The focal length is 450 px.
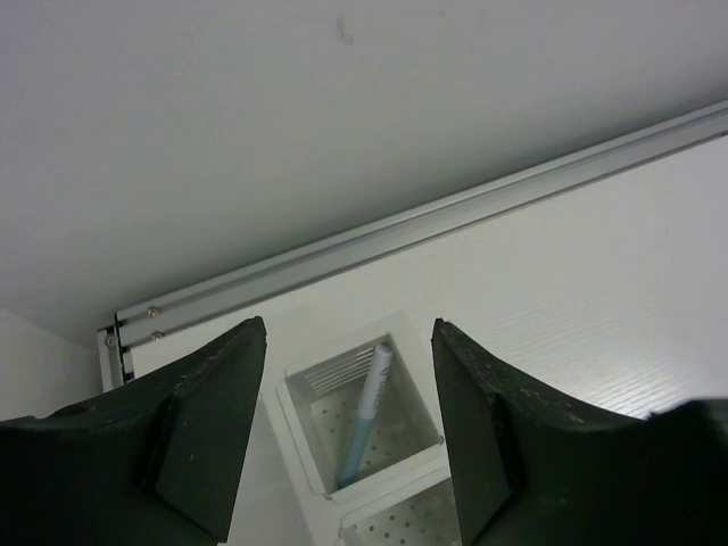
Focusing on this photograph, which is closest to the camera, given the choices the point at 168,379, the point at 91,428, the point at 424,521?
the point at 91,428

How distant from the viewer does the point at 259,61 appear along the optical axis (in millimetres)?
312

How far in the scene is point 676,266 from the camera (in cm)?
44.2

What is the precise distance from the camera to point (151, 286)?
1.554 ft

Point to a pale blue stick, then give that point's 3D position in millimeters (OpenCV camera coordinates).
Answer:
[366, 415], at (-1, 100, 313)

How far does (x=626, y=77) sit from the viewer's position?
18.36 inches

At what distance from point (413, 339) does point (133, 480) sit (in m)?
0.232

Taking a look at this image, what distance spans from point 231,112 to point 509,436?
33.0 cm

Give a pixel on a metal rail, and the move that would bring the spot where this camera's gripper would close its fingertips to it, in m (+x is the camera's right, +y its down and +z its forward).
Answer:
(455, 205), offset (0.106, -0.096, 0.355)

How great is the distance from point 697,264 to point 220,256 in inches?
19.27

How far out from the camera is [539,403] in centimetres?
7.8

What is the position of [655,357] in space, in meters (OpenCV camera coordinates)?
(0.264, 0.077, 0.405)

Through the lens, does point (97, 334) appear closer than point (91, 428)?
No

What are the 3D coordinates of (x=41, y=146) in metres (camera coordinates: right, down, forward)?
(-0.226, -0.088, 0.305)

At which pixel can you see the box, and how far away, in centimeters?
(279, 403), 27.5 centimeters

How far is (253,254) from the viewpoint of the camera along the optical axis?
1.609ft

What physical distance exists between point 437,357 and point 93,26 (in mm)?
275

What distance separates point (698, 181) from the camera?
0.484 m

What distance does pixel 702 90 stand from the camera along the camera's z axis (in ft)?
1.760

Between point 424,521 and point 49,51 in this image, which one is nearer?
point 49,51
